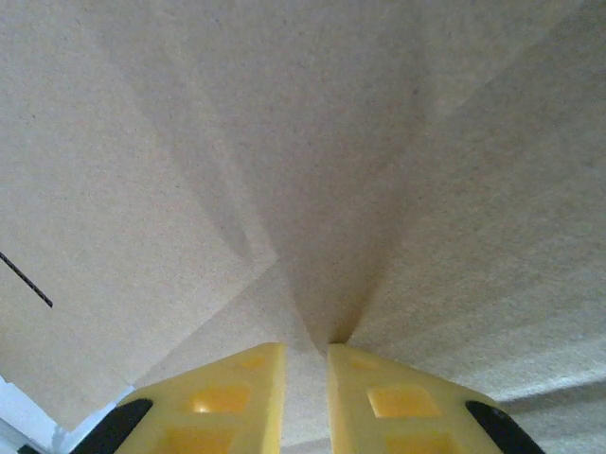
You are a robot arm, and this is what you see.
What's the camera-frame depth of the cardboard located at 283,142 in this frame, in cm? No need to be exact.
7
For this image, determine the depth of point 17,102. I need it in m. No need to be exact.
0.10
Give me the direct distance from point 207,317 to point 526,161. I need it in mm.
92
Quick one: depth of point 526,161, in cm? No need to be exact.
5
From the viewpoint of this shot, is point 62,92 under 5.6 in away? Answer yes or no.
Yes.
